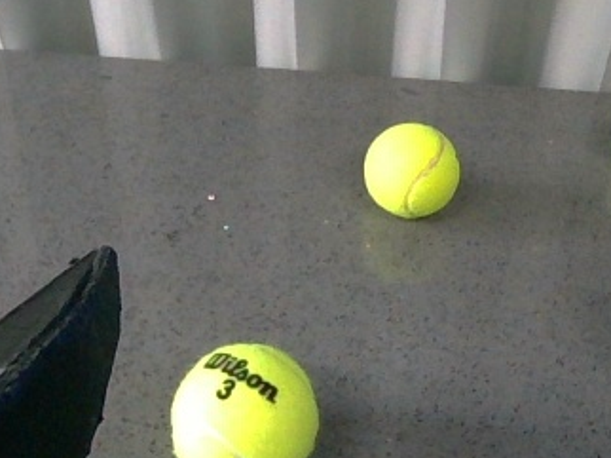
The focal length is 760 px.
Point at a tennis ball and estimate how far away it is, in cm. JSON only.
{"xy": [243, 415], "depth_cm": 32.9}
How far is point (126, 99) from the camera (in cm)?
66.4
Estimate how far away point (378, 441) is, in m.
0.384
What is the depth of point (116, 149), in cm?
59.7
